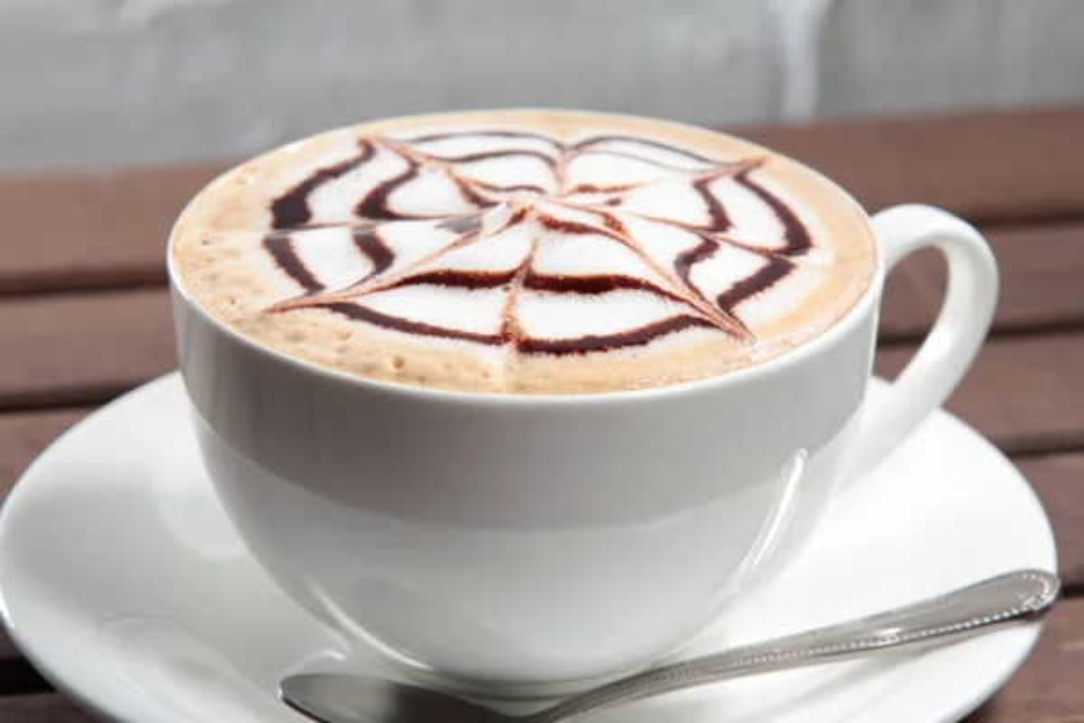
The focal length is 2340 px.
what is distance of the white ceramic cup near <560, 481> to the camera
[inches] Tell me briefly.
The range from the camera to the white ceramic cup near <560, 481> is 13 in.
